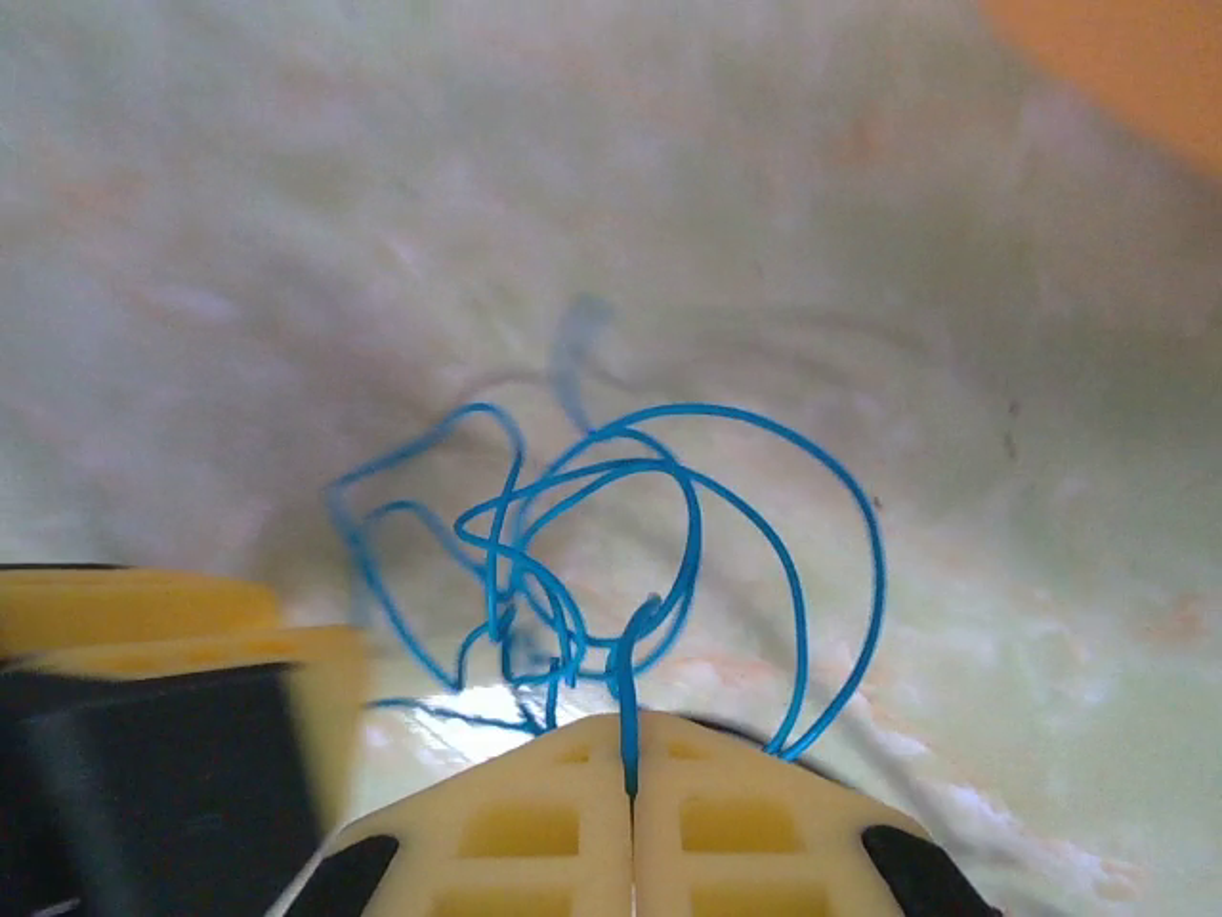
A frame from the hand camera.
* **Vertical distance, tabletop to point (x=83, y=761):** 9 cm
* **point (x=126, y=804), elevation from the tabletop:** 9 cm
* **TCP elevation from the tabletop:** 8 cm
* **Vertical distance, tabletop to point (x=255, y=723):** 7 cm
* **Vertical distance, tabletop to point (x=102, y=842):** 9 cm
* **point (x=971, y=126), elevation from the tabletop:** 0 cm
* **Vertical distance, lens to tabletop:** 17 cm
